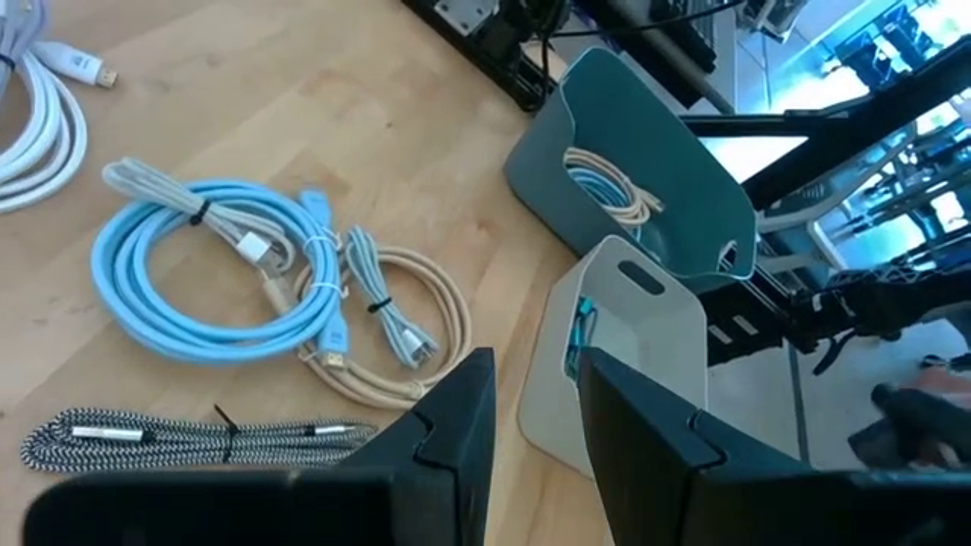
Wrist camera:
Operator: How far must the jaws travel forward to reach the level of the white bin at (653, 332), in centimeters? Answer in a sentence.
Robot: In the gripper's forward direction, the gap from the tips to the white bin at (653, 332) measures 37.0 cm.
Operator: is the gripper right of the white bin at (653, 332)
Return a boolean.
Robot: false
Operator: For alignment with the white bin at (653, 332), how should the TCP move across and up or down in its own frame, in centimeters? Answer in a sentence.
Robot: Aligning the claw with the white bin at (653, 332) in the end effector's frame takes 16.1 cm right and 17.5 cm down.
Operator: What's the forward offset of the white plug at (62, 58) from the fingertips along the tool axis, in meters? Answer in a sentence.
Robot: For the fingertips to be even with the white plug at (62, 58), the arm must advance 0.247 m.
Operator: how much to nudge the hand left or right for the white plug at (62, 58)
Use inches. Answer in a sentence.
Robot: To line the gripper up with the white plug at (62, 58), it needs to move 11.3 in left.
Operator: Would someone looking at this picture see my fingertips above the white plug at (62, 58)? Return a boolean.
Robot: False.
